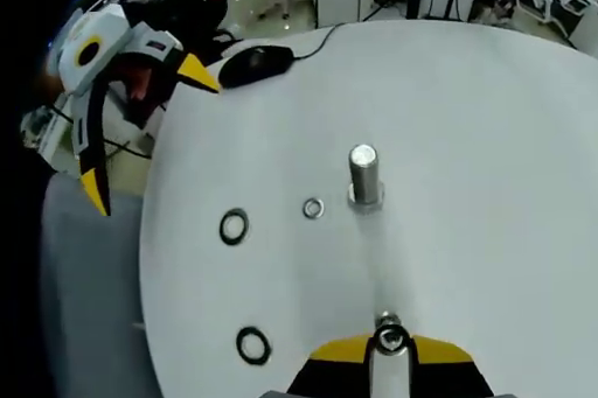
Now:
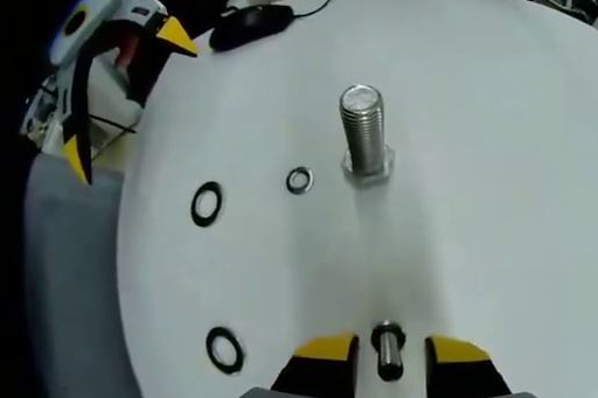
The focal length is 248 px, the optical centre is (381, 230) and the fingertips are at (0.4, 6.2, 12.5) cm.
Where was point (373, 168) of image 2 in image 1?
[371, 199]
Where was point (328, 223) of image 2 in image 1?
[337, 242]
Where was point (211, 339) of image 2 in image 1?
[241, 336]
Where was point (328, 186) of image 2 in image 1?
[336, 213]
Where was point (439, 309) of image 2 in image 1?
[426, 314]
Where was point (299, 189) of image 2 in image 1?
[313, 215]
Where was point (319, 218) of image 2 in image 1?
[328, 240]
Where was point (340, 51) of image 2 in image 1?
[337, 94]
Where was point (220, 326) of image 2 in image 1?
[249, 326]
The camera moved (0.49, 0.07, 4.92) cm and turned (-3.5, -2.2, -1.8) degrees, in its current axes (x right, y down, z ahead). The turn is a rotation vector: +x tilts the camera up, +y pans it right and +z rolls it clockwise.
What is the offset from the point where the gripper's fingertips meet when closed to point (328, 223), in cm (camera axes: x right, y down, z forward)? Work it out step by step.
Same point in image 1: (337, 242)
Lens distortion: small
Without the rotation = (337, 242) rotated by (3.5, 2.2, 1.8) degrees = (347, 226)
Disparity in x = 347 - 328 = 19 px
Pixels from centre = 347 - 381 = -34 px
Depth = (focal length * move right - pixels from centre * move ahead) / disparity = (248 * 0.49 - (-34) * 4.92) / 19 = (121.52 - (-167.28)) / 19 = 288.8 / 19 = 15.2 cm
Right of the camera = (x - centre x) * depth / focal length = (328 - 381) * 15.2 / 248 = -3.2 cm
Down from the camera = (y - centre y) * depth / focal length = (223 - 230) * 15.2 / 248 = -0.4 cm
From the fingertips = (right, down, depth) - fingertips = (-3.2, -0.4, 15.2) - (0.4, 6.2, 12.5) = (-3.6, -6.6, 2.7) cm
Between the fingers? no
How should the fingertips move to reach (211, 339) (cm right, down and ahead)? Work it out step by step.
Same point in image 1: (241, 336)
Lens distortion: too large to triangulate
Depth by eye ~ 13.6 cm
Right of the camera ~ -12.3 cm
Down from the camera ~ 7.9 cm
From the fingertips = (right, down, depth) - fingertips = (-12.3, 7.9, 13.6) - (0.4, 6.2, 12.5) = (-12.7, 1.7, 1.1) cm
Between the fingers? no
